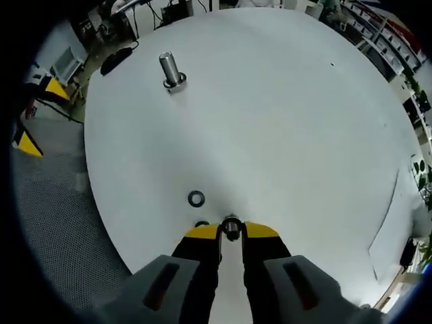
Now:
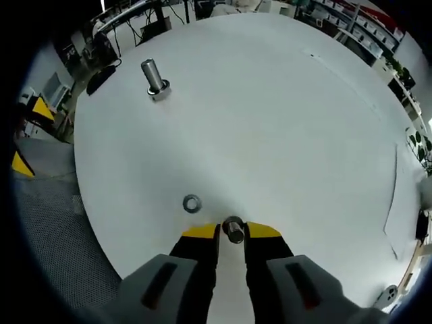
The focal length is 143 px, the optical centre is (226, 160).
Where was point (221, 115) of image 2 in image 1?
[233, 117]
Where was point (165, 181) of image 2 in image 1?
[174, 175]
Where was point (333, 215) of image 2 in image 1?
[323, 227]
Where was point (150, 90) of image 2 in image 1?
[166, 82]
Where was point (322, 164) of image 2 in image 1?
[322, 178]
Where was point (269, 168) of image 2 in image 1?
[271, 175]
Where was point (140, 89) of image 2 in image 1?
[156, 80]
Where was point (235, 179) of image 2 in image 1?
[239, 181]
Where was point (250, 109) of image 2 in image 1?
[262, 115]
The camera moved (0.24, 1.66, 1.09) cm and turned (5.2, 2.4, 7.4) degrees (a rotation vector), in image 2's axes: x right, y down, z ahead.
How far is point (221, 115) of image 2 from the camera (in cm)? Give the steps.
In image 1: (233, 117)
Lens distortion: small
Corrected for the turn = (233, 117) rotated by (-5.2, -2.4, -7.4) degrees = (222, 131)
Disparity in y = 131 - 115 = 16 px
Pixels from centre = 131 - 160 = -29 px
Depth = (focal length * move down - pixels from centre * move ahead) / disparity = (143 * 1.66 - (-29) * 1.09) / 16 = (237.38 - (-31.61)) / 16 = 268.99 / 16 = 16.8 cm
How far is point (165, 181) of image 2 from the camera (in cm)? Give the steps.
In image 1: (174, 175)
Lens distortion: too large to triangulate
Estimated depth: about 14.5 cm
